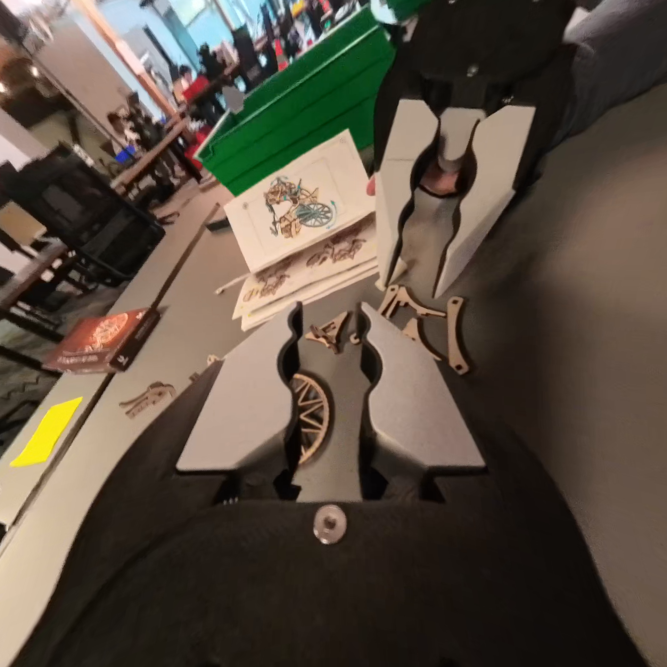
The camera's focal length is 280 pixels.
the brown box at 103,341 depth estimate = 393 millimeters
closer: point 471,517 or point 568,329 = point 471,517
point 516,253 distance to camera = 185 millimeters
point 106,428 depth value = 300 millimeters
